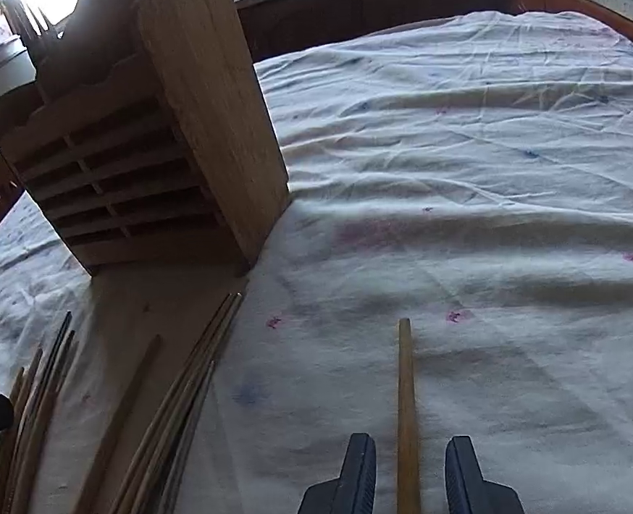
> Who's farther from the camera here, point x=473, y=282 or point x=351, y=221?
point x=351, y=221
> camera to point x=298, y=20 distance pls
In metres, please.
1.179 m
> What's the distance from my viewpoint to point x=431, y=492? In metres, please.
0.107 m
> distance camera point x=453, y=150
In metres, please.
0.229 m
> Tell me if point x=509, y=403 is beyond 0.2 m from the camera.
no
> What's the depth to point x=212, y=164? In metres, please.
0.182 m
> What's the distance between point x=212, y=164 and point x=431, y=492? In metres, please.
0.148 m
